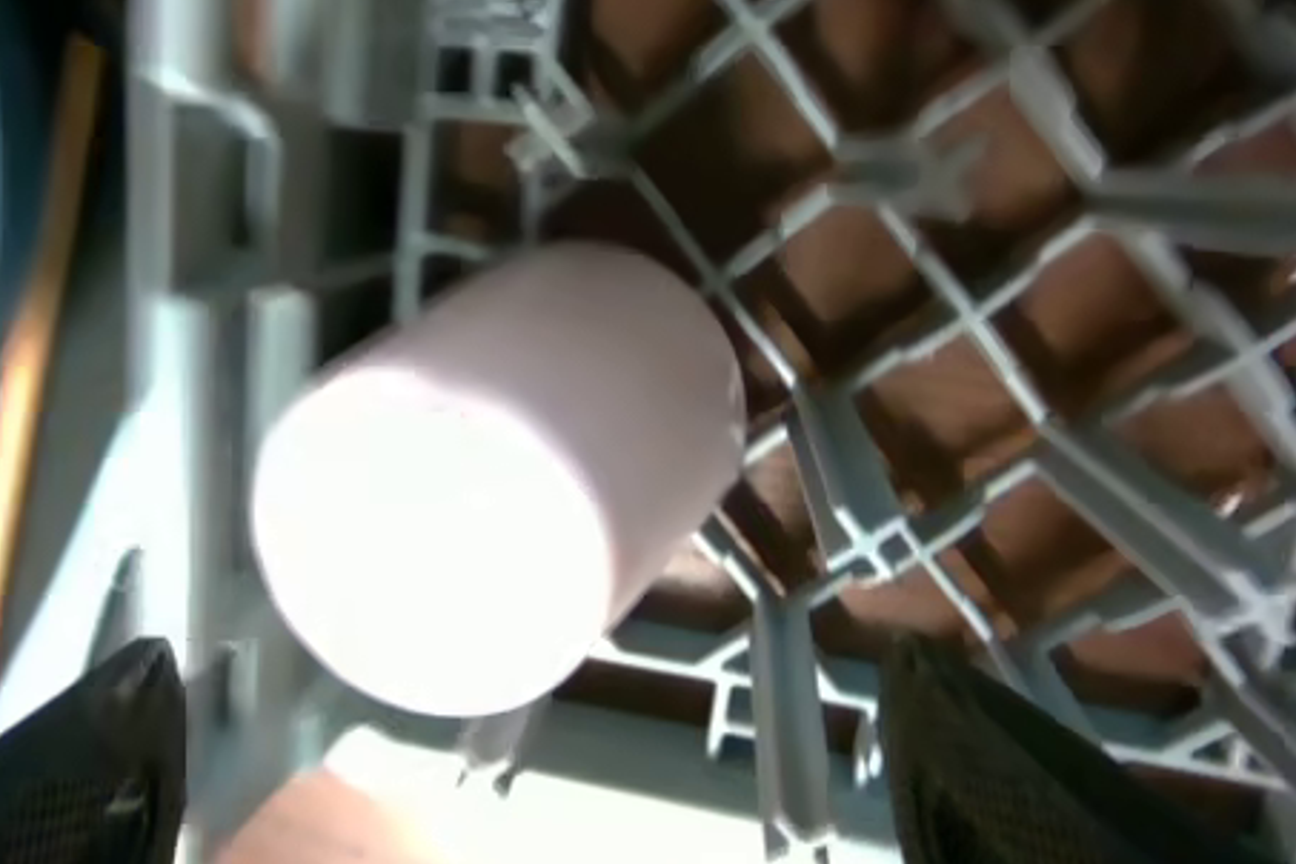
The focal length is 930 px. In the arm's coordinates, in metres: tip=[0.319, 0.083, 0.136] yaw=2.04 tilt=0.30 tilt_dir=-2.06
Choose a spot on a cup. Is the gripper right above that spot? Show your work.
Cup: pixel (499, 464)
Spot straight below the gripper: (587, 582)
Error right in the picture ~ -0.013 m
Error up in the picture ~ 0.016 m
Picture right, in the arm's axes = (cos(yaw), sin(yaw)) = (cos(2.04), sin(2.04)) = (-0.452, 0.892)
Picture up, in the arm's axes = (-sin(yaw), cos(yaw)) = (-0.892, -0.452)
Move = error right * picture right + error up * picture up = -0.013 * (-0.452, 0.892) + 0.016 * (-0.892, -0.452) = (-0.008, -0.019) m
New position = tip + move = (0.319, 0.083) + (-0.008, -0.019) = (0.311, 0.064) m
Distance to move = sqrt((-0.008)**2 + (-0.019)**2) = 0.021 m
Lined up (within 0.02 m)? 0.021 >= 0.02, so no
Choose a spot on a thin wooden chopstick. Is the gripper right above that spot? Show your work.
Thin wooden chopstick: pixel (21, 379)
Spot straight below the gripper: (587, 582)
Error right in the picture ~ -0.173 m
Error up in the picture ~ 0.002 m
Picture right, in the arm's axes = (cos(yaw), sin(yaw)) = (cos(2.04), sin(2.04)) = (-0.452, 0.892)
Picture up, in the arm's axes = (-sin(yaw), cos(yaw)) = (-0.892, -0.452)
Move = error right * picture right + error up * picture up = -0.173 * (-0.452, 0.892) + 0.002 * (-0.892, -0.452) = (0.076, -0.155) m
New position = tip + move = (0.319, 0.083) + (0.076, -0.155) = (0.395, -0.072) m
Distance to move = sqrt(0.076**2 + (-0.155)**2) = 0.173 m
Lined up (within 0.02 m)? 0.173 >= 0.02, so no
